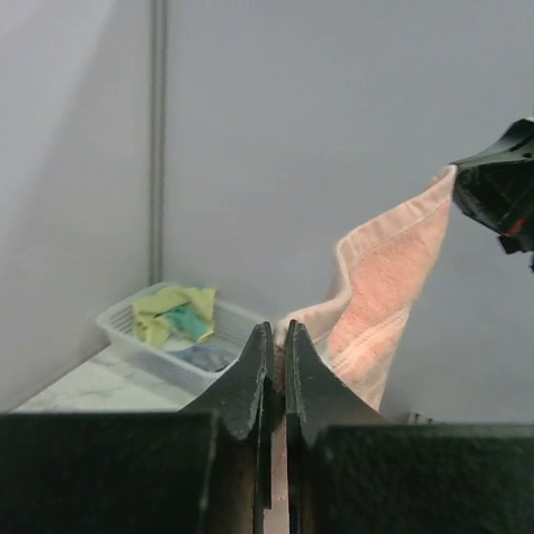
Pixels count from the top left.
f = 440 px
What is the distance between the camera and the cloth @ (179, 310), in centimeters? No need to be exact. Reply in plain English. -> Somewhere near 114 cm.
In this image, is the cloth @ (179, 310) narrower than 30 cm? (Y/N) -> Y
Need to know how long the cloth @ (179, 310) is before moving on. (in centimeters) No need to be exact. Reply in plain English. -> Maybe 19 cm.
